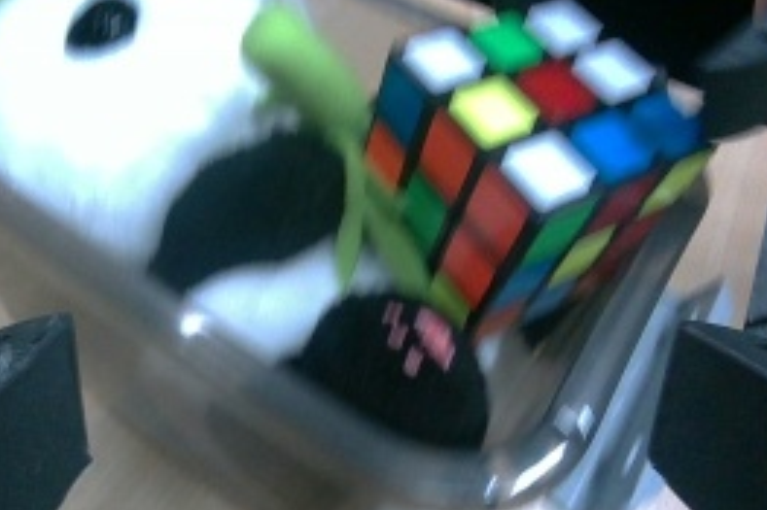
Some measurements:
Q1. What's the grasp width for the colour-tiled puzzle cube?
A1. That'd be about 7.1 centimeters.

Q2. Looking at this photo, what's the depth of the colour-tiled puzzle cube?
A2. Looks like 14.4 centimeters.

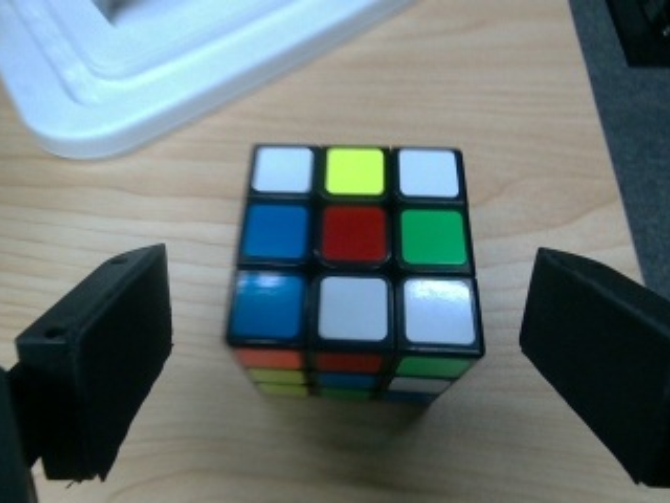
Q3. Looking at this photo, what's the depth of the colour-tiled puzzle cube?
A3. Looks like 10.0 centimeters.

